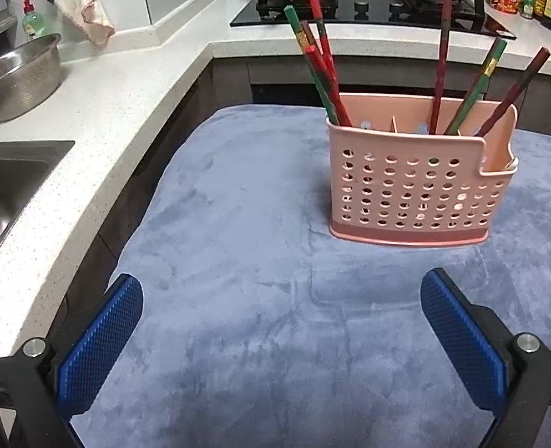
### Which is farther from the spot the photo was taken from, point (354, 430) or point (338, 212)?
Point (338, 212).

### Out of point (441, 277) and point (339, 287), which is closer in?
Point (441, 277).

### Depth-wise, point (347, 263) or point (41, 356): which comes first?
Point (41, 356).

